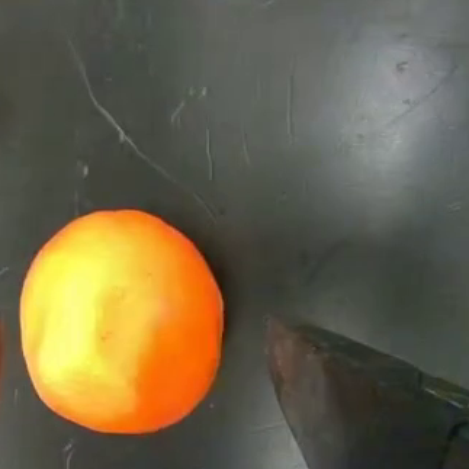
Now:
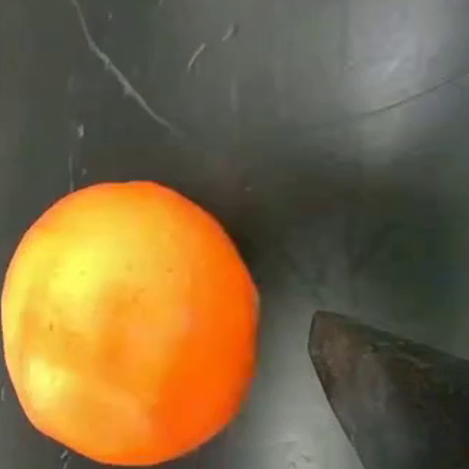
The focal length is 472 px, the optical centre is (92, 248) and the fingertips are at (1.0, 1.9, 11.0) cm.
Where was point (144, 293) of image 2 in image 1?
[129, 292]
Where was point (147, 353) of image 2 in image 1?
[133, 339]
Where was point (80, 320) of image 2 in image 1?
[80, 314]
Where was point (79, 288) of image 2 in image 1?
[80, 290]
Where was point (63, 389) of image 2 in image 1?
[66, 370]
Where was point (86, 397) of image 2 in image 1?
[85, 375]
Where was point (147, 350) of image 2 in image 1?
[133, 337]
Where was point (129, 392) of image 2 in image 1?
[117, 367]
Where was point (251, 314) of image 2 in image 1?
[212, 311]
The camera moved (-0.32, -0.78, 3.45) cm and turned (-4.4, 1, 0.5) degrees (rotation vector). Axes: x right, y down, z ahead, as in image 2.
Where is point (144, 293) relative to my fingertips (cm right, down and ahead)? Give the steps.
Match in image 1: (129, 292)
Lens distortion: small
With the camera's turn undone = (129, 292) rotated by (4.4, -1, -0.5) degrees = (121, 255)
Parallax in y = 255 - 293 = -38 px
Pixels from centre = 255 - 248 = 7 px
Depth = (focal length × move down - pixels from centre × move ahead) / parallax = (472 × (-0.78) - 7 × 3.45) / (-38) = (-368.16 - 24.15) / (-38) = -392.31 / (-38) = 10.3 cm
Right of the camera = (x - centre x) × depth / focal length = (144 - 92) × 10.3 / 472 = 1.1 cm
Down from the camera = (y - centre y) × depth / focal length = (293 - 248) × 10.3 / 472 = 1.0 cm
Offset = (right, down, depth) - fingertips = (1.1, 1.0, 10.3) - (1.0, 1.9, 11.0) = (0.1, -0.9, -0.7) cm
Between the fingers? maybe
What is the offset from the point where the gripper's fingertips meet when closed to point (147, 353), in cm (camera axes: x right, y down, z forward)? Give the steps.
Match in image 1: (133, 339)
Lens distortion: small
With the camera's turn undone = (133, 339) rotated by (4.4, -1, -0.5) degrees = (125, 301)
Parallax in y = 301 - 353 = -52 px
Pixels from centre = 301 - 248 = 53 px
Depth = (focal length × move down - pixels from centre × move ahead) / parallax = (472 × (-0.78) - 53 × 3.45) / (-52) = (-368.16 - 182.85) / (-52) = -551.01 / (-52) = 10.6 cm
Right of the camera = (x - centre x) × depth / focal length = (147 - 92) × 10.6 / 472 = 1.2 cm
Down from the camera = (y - centre y) × depth / focal length = (353 - 248) × 10.6 / 472 = 2.4 cm
Offset = (right, down, depth) - fingertips = (1.2, 2.4, 10.6) - (1.0, 1.9, 11.0) = (0.2, 0.5, -0.4) cm
Between the fingers? yes
